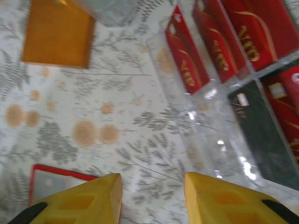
the credit cards at (187, 65) distance from viewpoint:
19.3 cm
range to pixel (269, 202):
6.1 cm
less depth (pixel (227, 44) vs pixel (285, 88)):
pixel (285, 88)
pixel (147, 115) observed depth:
25.4 cm
range to pixel (96, 24):
28.2 cm
